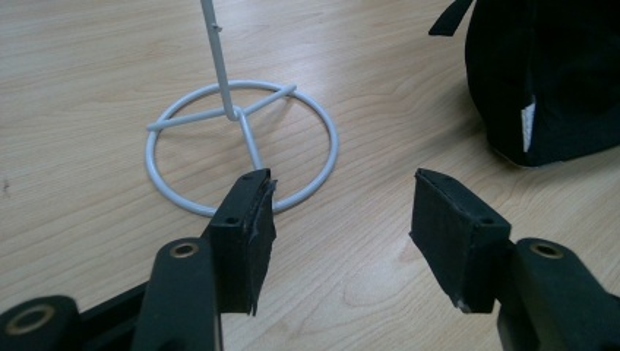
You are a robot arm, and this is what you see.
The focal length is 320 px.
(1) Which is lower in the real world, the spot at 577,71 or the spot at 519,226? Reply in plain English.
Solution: The spot at 519,226 is lower.
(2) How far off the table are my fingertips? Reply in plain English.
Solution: The drop is 7.9 cm.
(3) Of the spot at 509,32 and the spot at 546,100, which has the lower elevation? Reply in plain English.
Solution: It's the spot at 546,100.
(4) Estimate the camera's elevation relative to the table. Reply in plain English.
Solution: It's 17.1 cm up.
